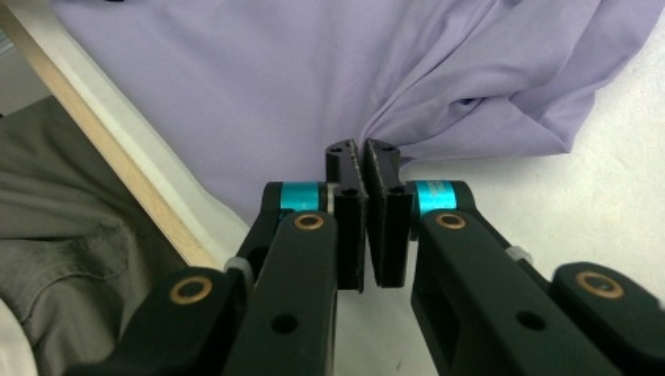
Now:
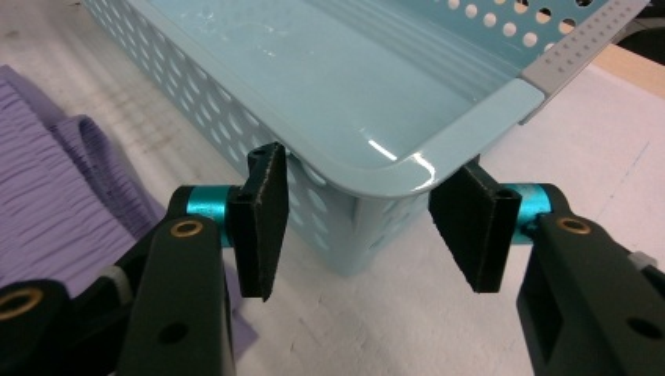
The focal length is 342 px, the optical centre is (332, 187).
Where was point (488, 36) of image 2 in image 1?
out of view
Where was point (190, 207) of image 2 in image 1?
on the gripper
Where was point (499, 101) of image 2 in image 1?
out of view
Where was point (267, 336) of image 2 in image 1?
out of view
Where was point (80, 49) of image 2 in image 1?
out of view
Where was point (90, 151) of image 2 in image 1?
out of view
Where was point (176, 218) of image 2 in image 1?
on the gripper
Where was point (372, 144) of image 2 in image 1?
out of view
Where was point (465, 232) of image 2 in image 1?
on the gripper
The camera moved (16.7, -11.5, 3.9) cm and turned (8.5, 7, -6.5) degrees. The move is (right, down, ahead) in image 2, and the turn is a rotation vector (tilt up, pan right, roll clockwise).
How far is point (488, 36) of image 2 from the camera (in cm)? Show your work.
In image 1: out of view, so can't triangulate
Estimated depth ≈ 23.0 cm
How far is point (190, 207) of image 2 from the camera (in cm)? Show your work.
In image 1: it moves with the camera, so can't triangulate
Estimated depth ≈ 7.8 cm
